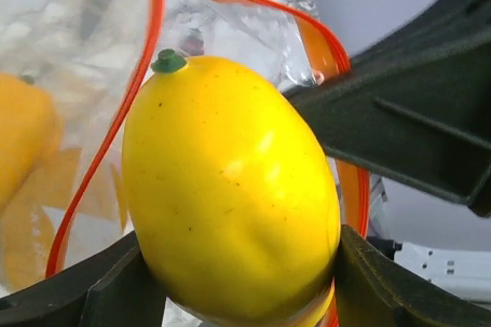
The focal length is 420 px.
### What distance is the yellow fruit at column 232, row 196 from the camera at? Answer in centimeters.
9.1

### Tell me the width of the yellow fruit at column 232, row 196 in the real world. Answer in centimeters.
5.5

